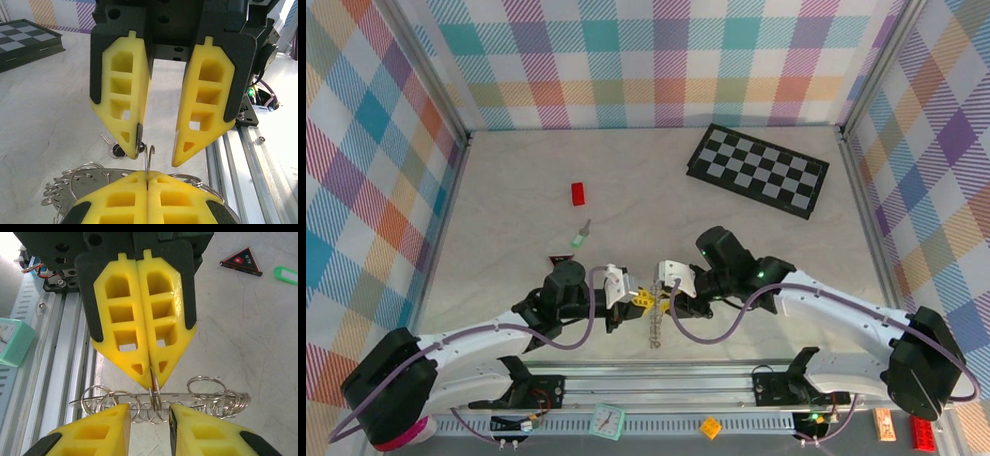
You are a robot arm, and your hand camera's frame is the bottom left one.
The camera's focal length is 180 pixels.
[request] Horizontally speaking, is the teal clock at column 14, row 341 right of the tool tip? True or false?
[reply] False.
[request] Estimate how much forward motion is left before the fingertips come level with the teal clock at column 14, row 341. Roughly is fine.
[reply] 6 inches from the fingertips.
